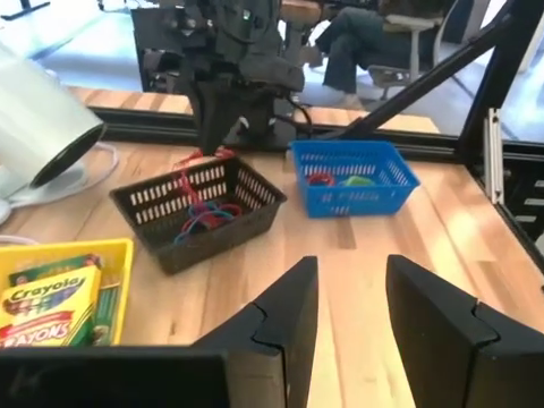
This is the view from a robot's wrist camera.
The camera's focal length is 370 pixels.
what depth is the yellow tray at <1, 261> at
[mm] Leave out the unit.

301

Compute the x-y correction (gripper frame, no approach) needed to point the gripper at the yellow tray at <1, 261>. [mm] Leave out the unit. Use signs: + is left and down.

[277, 89]

